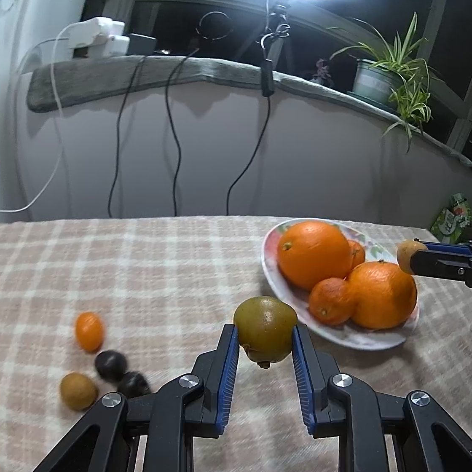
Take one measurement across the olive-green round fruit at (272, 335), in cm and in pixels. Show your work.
Physical size ≈ 3.3 cm
Edges: (248, 299), (286, 356)
Size in pixels = √((286 − 248)² + (356 − 299)²) = 69 px
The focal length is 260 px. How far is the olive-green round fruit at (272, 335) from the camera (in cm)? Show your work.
Depth = focal length × physical size ÷ size in pixels = 260 × 3.3 ÷ 69 = 12.4 cm
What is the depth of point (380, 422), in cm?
5.8
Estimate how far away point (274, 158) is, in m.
0.48
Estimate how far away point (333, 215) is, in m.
0.64
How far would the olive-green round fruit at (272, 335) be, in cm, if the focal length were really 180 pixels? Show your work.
Depth = focal length × physical size ÷ size in pixels = 180 × 3.3 ÷ 69 = 8.6 cm
